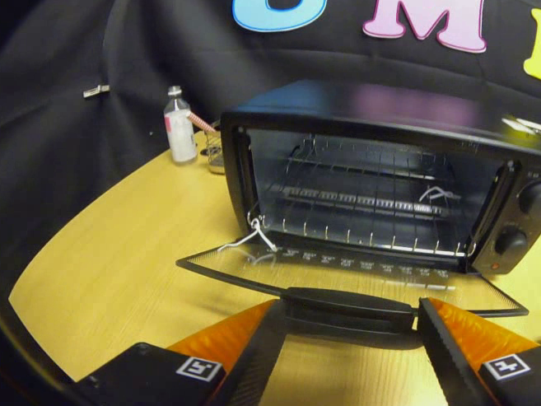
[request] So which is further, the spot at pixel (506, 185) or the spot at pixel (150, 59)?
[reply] The spot at pixel (150, 59).
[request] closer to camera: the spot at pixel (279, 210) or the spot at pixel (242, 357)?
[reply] The spot at pixel (242, 357).
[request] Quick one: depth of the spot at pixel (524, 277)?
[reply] 0.212 m.
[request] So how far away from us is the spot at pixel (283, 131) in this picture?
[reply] 0.215 m.
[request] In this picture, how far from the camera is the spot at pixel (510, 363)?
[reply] 0.044 m.
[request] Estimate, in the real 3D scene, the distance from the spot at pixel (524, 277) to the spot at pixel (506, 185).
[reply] 0.176 m.
